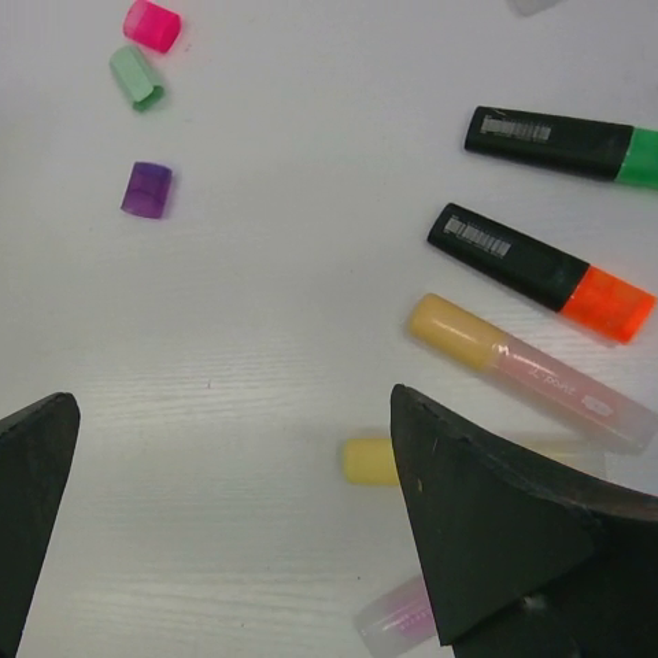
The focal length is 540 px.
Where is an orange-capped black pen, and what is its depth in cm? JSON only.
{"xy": [540, 257], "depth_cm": 25.7}
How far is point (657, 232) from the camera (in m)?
0.26
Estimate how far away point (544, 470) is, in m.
0.09
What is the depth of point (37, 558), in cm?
12.2
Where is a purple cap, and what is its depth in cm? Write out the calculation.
Pixel: (147, 188)
Edge pixels: (140, 217), (156, 165)
Size in pixels = sqrt((156 - 140)^2 + (217 - 165)^2) = 54 px
Actual size: about 3.3 cm
Distance = focal length * actual size / size in pixels = 540 * 3.3 / 54 = 33.0 cm
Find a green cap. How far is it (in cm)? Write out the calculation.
Pixel: (136, 74)
Edge pixels: (118, 49), (153, 103)
Size in pixels = sqrt((153 - 118)^2 + (103 - 49)^2) = 64 px
Actual size: about 3.9 cm
Distance = focal length * actual size / size in pixels = 540 * 3.9 / 64 = 32.9 cm
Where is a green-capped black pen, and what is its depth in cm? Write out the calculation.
Pixel: (576, 145)
Edge pixels: (574, 174), (582, 120)
Size in pixels = sqrt((582 - 574)^2 + (174 - 120)^2) = 55 px
Actual size: about 2.6 cm
Distance = focal length * actual size / size in pixels = 540 * 2.6 / 55 = 25.5 cm
